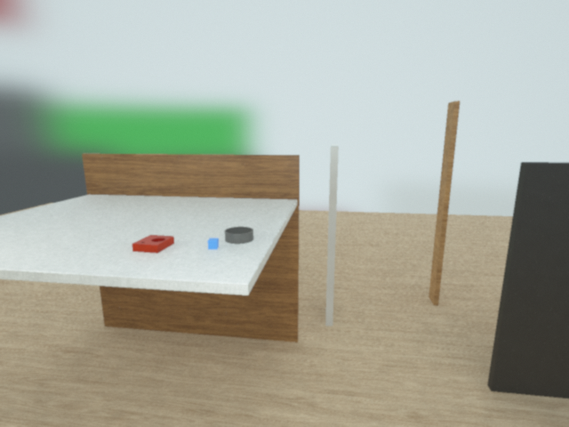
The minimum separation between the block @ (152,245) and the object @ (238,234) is 6in.
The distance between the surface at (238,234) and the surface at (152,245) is 10in.
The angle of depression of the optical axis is 13°.
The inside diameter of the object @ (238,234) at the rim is 3in.
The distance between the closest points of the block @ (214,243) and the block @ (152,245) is 5in.
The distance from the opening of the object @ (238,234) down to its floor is 1in.
